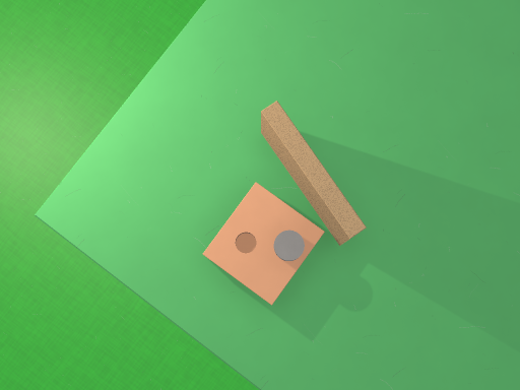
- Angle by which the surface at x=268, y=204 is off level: 0 degrees
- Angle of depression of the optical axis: 82 degrees
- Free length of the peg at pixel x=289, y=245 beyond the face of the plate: 1.4 centimeters
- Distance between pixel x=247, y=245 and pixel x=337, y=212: 15.6 centimeters
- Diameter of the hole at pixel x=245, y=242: 2.8 centimeters
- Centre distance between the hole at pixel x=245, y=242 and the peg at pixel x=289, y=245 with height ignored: 5.7 centimeters
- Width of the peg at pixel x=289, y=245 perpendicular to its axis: 4.0 centimeters
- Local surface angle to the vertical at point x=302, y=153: 90 degrees
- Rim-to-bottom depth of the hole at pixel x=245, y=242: 1.2 centimeters
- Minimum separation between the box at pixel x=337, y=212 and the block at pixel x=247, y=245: 0.9 centimeters
